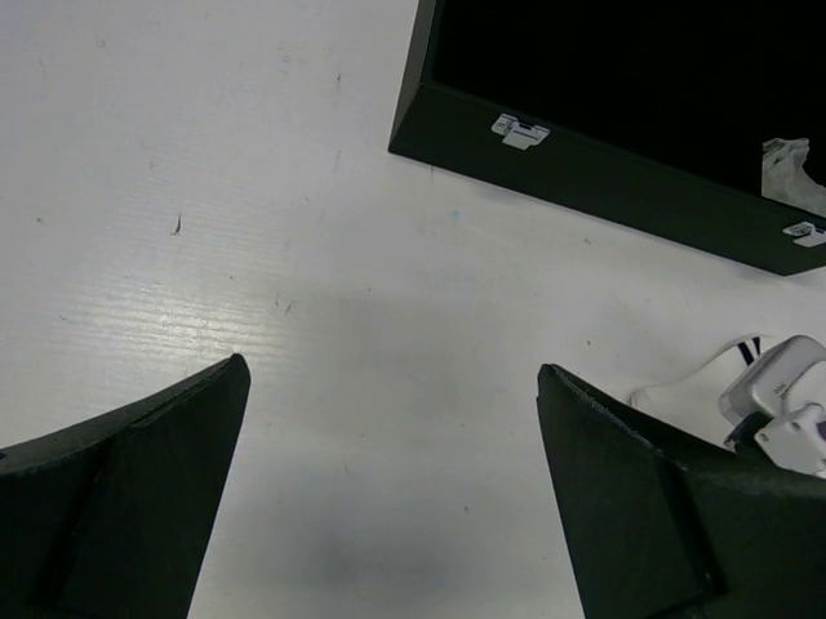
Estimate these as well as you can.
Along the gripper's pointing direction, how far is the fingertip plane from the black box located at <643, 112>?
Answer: 254 mm along the approach axis.
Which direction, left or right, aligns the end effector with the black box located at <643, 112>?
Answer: I'd say right.
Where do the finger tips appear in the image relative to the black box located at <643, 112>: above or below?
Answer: The finger tips appear below the black box located at <643, 112> in the image.
